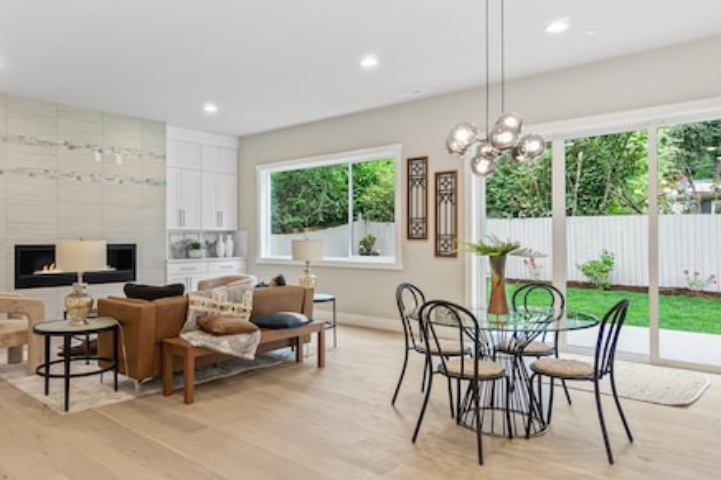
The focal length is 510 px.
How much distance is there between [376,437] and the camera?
3.13 metres

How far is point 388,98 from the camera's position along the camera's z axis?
6461 mm

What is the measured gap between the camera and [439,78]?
18.7ft

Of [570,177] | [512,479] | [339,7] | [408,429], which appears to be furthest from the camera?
[570,177]

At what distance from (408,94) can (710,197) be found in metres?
3.21

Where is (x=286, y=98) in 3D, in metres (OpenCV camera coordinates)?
(-0.95, -1.78, 6.33)

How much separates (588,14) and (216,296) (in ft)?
12.1

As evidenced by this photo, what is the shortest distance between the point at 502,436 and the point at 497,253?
1.19 meters

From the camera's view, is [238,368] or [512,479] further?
[238,368]

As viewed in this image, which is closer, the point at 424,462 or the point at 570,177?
the point at 424,462

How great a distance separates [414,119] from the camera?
21.7 ft

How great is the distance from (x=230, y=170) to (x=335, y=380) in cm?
525

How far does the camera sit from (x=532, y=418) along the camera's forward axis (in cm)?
335

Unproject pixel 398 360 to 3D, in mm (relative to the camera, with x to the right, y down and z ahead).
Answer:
(359, 1205, 5146)

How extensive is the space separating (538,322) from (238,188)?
646 centimetres

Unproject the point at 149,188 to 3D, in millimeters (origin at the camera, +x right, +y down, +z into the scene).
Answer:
(-3147, -761, 7273)

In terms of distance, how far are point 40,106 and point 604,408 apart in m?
6.86

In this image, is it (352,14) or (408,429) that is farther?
(352,14)

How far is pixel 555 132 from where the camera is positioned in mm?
5571

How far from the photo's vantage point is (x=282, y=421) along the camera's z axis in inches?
132

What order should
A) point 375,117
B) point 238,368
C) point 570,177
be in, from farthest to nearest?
point 375,117, point 570,177, point 238,368

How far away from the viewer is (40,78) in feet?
17.1

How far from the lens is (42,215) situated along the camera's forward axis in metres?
6.04
